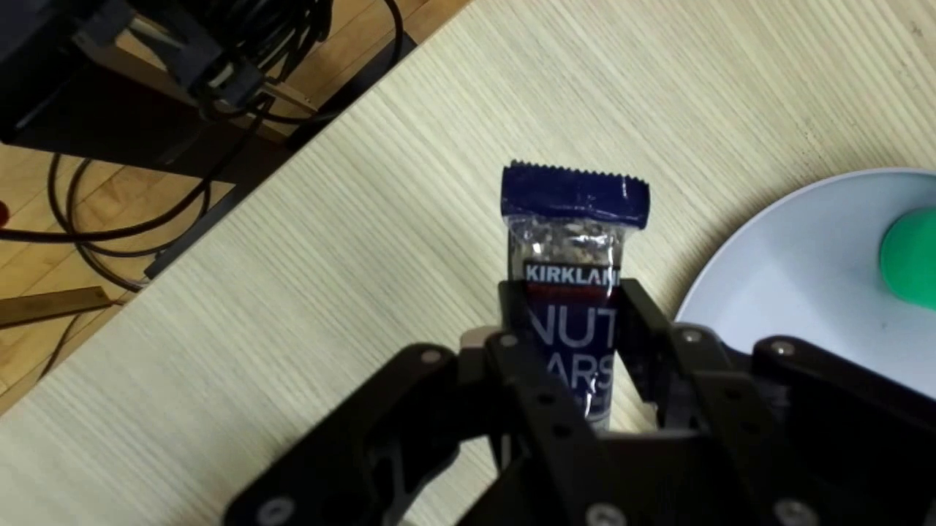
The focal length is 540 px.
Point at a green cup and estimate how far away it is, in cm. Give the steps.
Location: (915, 258)
Edges: (907, 212), (907, 302)
Apparent size = 302 - 212 = 90 px
Actual size ≈ 5.0 cm
Distance from the camera = focal length × actual size / apparent size = 540 × 5.0 / 90 = 30.0 cm
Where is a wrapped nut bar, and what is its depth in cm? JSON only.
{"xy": [572, 314], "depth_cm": 15.2}
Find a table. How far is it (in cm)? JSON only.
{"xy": [381, 234], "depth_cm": 29.9}
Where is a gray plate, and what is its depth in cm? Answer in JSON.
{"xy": [798, 286], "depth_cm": 31.5}
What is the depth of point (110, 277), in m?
1.057
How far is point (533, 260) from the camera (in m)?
0.153
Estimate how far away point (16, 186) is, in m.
1.022
